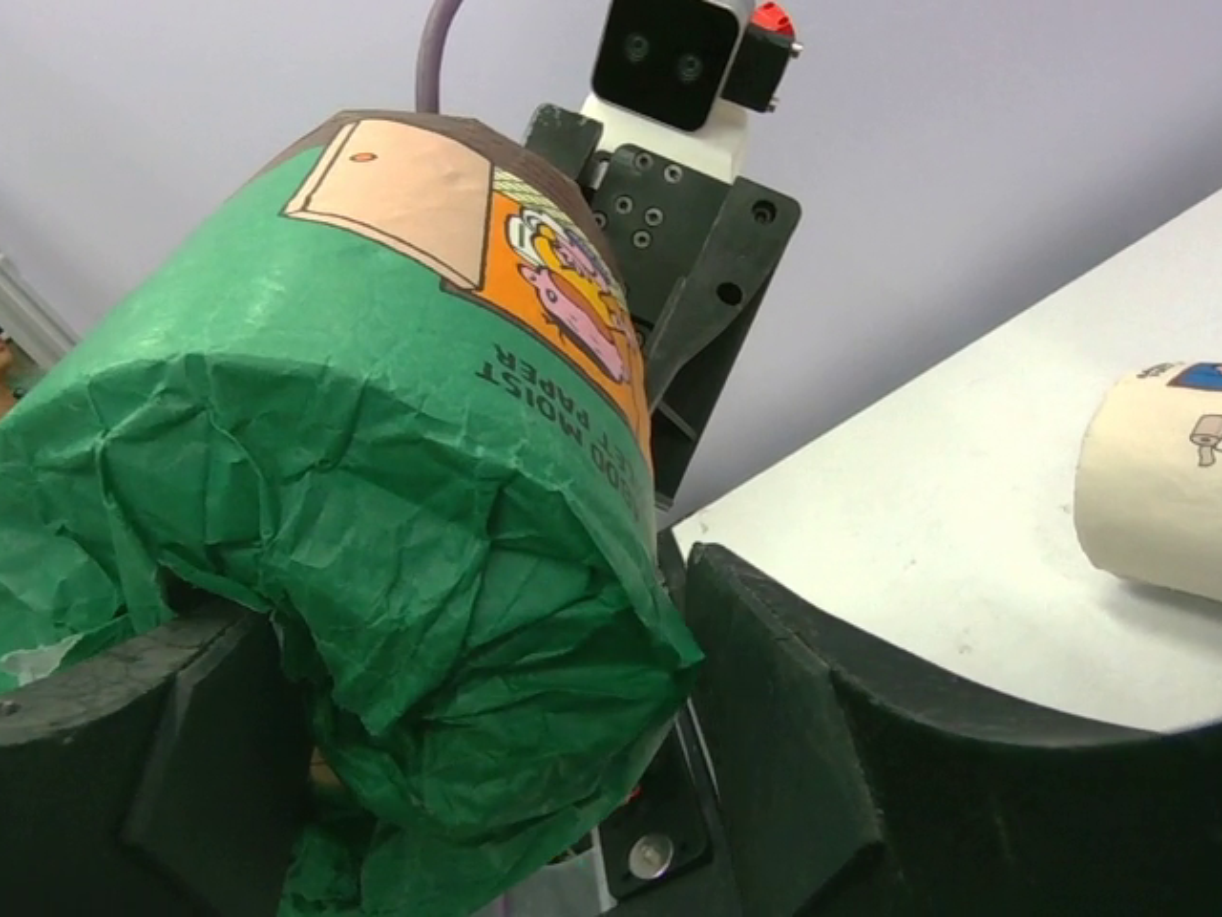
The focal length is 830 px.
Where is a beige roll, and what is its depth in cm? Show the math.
Pixel: (1209, 463)
Edge pixels: (1208, 363), (1208, 597)
Size in pixels = 597 - 363 = 234 px
Real size ~ 11.3 cm
Depth = focal length * real size / size in pixels = 830 * 11.3 / 234 = 40.1 cm
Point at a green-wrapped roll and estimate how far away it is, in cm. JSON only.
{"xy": [333, 434], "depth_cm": 9.4}
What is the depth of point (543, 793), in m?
0.118
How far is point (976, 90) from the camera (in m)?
0.670
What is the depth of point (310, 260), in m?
0.108
